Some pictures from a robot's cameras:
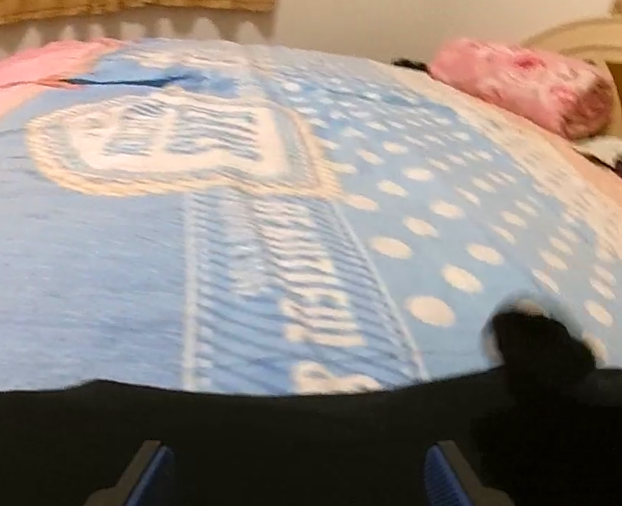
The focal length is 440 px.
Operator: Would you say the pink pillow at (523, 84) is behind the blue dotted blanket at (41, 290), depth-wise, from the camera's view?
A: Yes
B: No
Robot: A: Yes
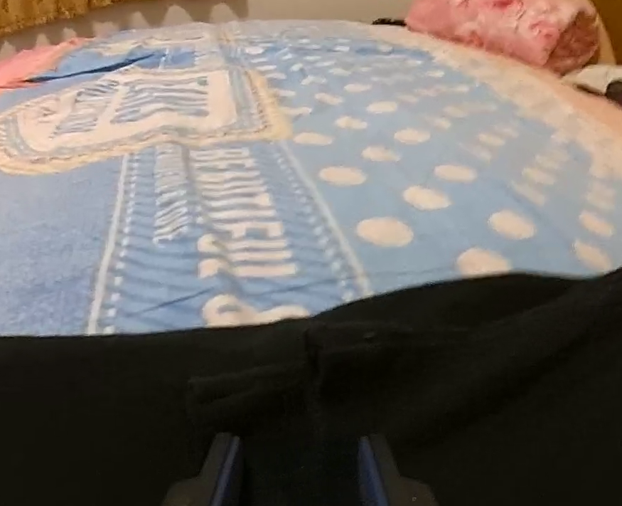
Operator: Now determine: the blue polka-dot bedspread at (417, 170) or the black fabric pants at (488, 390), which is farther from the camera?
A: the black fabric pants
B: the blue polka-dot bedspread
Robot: B: the blue polka-dot bedspread
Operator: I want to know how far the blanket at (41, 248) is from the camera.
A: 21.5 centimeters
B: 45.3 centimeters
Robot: A: 21.5 centimeters
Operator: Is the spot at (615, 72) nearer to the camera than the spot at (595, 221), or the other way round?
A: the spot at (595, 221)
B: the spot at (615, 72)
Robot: A: the spot at (595, 221)
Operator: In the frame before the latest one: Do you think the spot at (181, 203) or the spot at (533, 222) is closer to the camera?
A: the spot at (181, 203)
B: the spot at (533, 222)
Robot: A: the spot at (181, 203)
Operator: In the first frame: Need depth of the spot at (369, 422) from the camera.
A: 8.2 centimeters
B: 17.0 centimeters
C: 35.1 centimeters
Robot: B: 17.0 centimeters
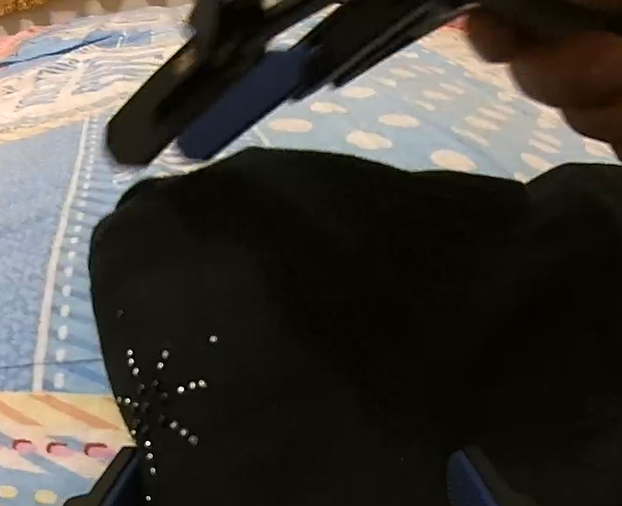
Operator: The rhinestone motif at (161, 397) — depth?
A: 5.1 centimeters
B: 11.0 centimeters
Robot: B: 11.0 centimeters
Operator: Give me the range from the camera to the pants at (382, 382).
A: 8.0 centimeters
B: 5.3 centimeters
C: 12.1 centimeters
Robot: C: 12.1 centimeters
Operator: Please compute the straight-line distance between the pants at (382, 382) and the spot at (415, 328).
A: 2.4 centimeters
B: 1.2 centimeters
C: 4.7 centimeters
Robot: A: 2.4 centimeters
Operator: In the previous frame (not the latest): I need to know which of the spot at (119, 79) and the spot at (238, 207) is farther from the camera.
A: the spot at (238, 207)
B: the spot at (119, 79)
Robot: B: the spot at (119, 79)
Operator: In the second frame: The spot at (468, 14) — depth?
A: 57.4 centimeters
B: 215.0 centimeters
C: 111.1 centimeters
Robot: C: 111.1 centimeters
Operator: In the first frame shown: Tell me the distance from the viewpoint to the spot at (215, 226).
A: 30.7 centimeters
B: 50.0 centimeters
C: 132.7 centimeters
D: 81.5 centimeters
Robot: A: 30.7 centimeters
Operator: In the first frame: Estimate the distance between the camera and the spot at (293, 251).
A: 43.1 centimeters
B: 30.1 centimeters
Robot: B: 30.1 centimeters
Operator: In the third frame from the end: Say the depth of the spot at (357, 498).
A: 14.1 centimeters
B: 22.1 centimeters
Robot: A: 14.1 centimeters
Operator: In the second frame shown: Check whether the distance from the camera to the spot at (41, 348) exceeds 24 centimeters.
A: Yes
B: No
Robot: B: No
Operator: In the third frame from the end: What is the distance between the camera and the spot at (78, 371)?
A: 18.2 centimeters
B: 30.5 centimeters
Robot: A: 18.2 centimeters
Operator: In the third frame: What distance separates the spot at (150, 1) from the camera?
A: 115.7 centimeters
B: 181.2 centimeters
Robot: B: 181.2 centimeters
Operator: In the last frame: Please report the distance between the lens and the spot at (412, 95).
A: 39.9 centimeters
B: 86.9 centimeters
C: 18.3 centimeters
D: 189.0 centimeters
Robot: A: 39.9 centimeters
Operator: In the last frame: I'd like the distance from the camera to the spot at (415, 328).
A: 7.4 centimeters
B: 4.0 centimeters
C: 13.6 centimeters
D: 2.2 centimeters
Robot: C: 13.6 centimeters
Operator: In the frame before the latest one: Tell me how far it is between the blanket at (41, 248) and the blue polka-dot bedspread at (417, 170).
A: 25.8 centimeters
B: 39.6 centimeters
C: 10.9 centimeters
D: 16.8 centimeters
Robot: A: 25.8 centimeters
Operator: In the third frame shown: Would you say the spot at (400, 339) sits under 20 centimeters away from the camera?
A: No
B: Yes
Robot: B: Yes
